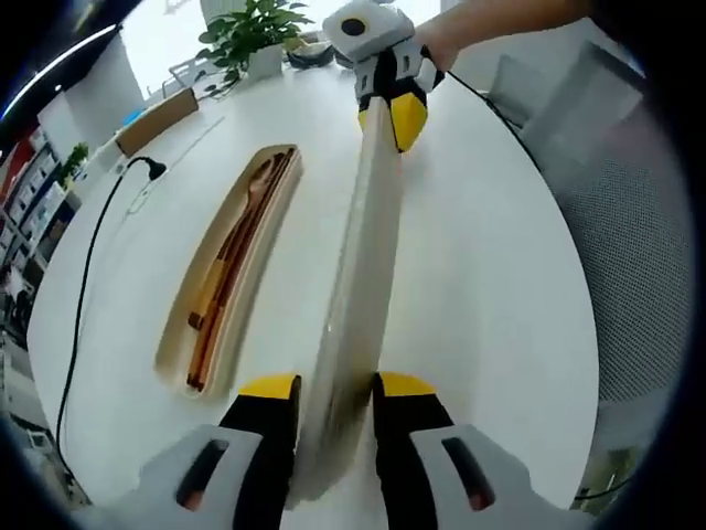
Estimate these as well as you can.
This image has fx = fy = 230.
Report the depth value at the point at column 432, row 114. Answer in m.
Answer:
The point at column 432, row 114 sits about 0.300 m away.
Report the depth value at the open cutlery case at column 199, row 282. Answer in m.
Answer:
The open cutlery case at column 199, row 282 sits about 0.149 m away.
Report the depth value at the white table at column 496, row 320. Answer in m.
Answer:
The white table at column 496, row 320 sits about 0.130 m away.
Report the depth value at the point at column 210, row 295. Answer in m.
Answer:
The point at column 210, row 295 sits about 0.145 m away.
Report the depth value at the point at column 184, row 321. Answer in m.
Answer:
The point at column 184, row 321 sits about 0.135 m away.
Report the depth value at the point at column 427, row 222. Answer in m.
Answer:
The point at column 427, row 222 sits about 0.177 m away.
